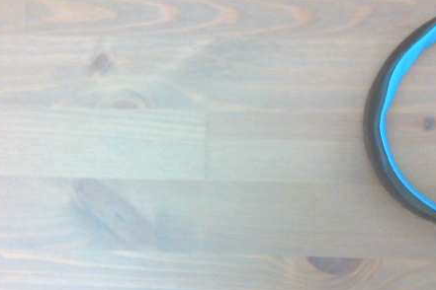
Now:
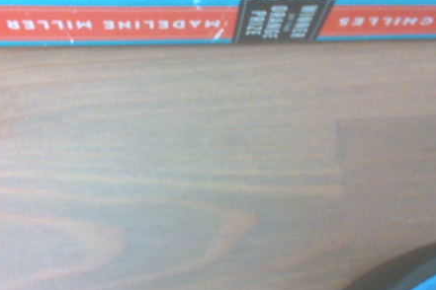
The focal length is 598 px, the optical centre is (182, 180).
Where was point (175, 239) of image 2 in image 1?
[334, 17]
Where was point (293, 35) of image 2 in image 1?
out of view
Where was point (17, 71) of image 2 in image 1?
out of view
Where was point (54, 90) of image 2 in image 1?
out of view
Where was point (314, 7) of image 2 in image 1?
out of view
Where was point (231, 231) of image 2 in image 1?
[360, 15]
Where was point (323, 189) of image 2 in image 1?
[403, 0]
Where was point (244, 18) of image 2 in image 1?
out of view
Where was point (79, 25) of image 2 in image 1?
out of view
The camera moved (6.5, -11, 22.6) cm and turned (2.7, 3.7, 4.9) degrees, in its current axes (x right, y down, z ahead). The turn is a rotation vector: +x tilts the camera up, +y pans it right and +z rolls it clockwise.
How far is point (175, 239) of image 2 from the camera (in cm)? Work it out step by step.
Match in image 1: (334, 17)
Lens distortion: small
Corrected for the turn = (334, 17) rotated by (-2.7, -3.7, -4.9) degrees = (279, 38)
Shift in y = 38 - 239 = -201 px
Pixels from centre = 38 - 180 = -142 px
Depth = (focal length * move down - pixels from centre * move ahead) / shift = (598 * (-11) - (-142) * 22.6) / (-201) = (-6578 - (-3209.2)) / (-201) = -3368.8 / (-201) = 16.8 cm
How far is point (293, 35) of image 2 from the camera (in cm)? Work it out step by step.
Match in image 1: out of view, so can't triangulate
Depth ≈ 16.5 cm
